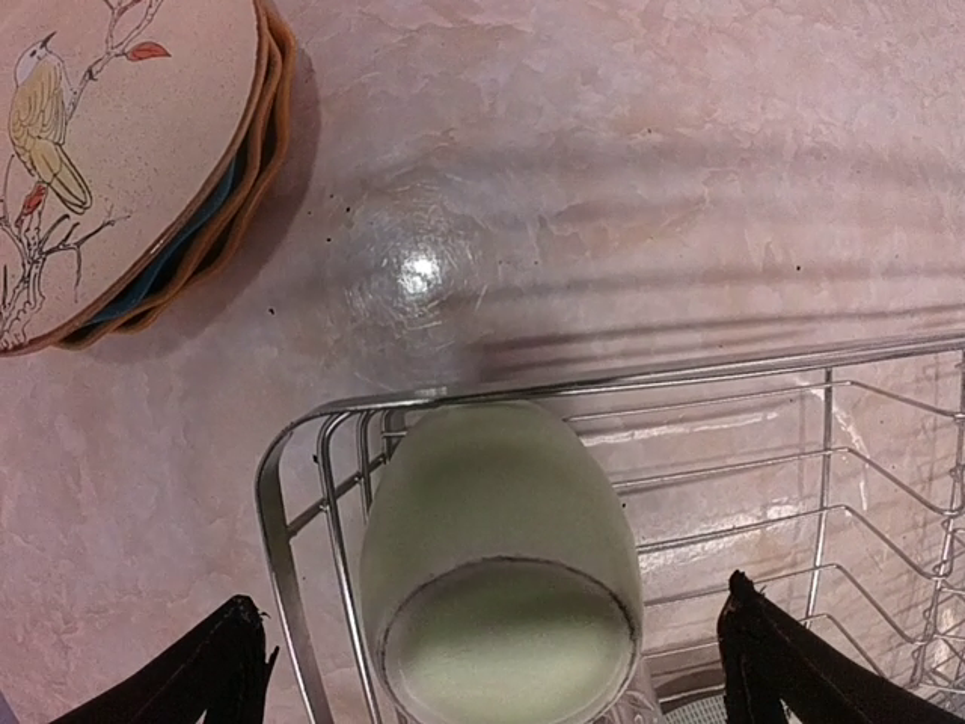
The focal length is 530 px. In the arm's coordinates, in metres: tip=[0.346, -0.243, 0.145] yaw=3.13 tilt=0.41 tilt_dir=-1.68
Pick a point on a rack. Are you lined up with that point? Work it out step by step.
Rack: at (802, 468)
Where the gripper would land: (489, 619)
Offset right in the image: about 0.166 m
Offset up in the image: about -0.013 m, ignoring height (the point only appears above the landing spot because of the viewpoint)
Image right, in the arm's axes = (cos(yaw), sin(yaw)) = (cos(3.13), sin(3.13)) = (-1.000, 0.012)
Image up, in the arm's axes = (-sin(yaw), cos(yaw)) = (-0.012, -1.000)
Move = offset right * image right + offset up * image up = 0.166 * (-1.000, 0.012) + (-0.013) * (-0.012, -1.000) = (-0.166, 0.015) m
New position = tip + move = (0.346, -0.243) + (-0.166, 0.015) = (0.180, -0.228) m
Length of the move = sqrt((-0.166)^2 + 0.015^2) = 0.167 m
Lined up (within 0.02 m)? 0.167 >= 0.02, so no
